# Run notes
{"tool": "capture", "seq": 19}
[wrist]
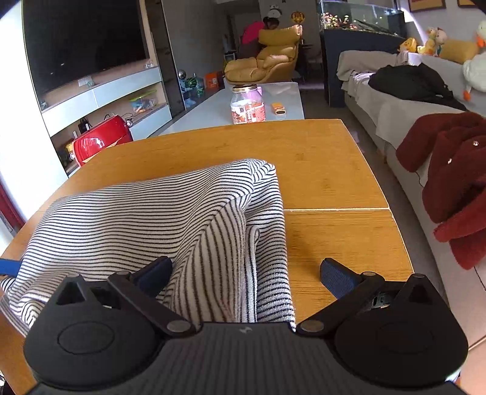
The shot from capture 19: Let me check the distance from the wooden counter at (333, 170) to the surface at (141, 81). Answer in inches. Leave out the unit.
103.6

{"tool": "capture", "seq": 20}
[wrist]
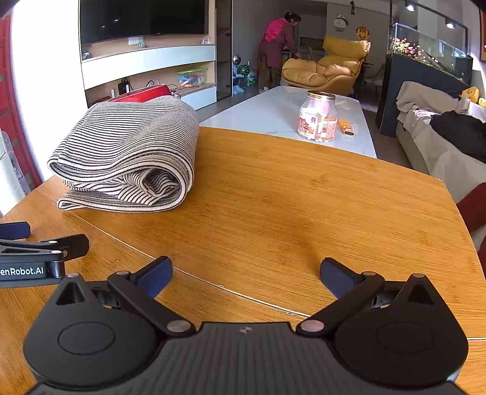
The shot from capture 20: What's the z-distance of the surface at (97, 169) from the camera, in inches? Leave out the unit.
7.1

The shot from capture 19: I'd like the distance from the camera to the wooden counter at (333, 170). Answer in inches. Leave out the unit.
10.2

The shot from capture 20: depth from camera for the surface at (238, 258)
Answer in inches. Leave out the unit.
6.6

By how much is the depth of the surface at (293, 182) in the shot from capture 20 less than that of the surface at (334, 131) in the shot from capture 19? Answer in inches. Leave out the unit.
4.2

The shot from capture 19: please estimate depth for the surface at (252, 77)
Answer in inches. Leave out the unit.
82.1

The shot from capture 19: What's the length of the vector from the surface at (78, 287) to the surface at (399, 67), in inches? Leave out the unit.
64.8

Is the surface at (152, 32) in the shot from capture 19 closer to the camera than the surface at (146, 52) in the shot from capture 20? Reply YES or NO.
NO

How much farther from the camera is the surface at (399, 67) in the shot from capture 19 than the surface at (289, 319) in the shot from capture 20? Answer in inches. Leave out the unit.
33.6

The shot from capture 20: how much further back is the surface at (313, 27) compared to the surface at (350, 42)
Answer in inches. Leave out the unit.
100.2

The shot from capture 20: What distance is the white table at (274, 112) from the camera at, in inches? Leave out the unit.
34.8

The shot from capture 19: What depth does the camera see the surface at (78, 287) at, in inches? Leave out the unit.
2.6

